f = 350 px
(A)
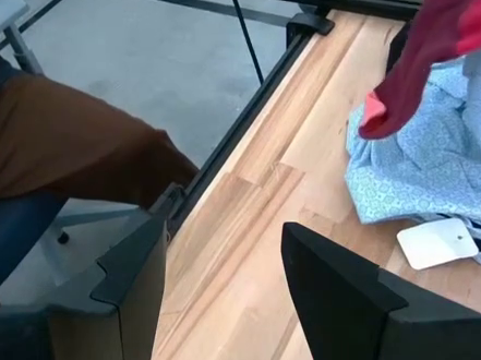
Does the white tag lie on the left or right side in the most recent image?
right
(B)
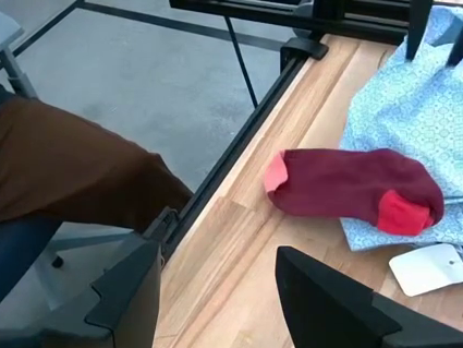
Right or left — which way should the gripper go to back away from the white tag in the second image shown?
left
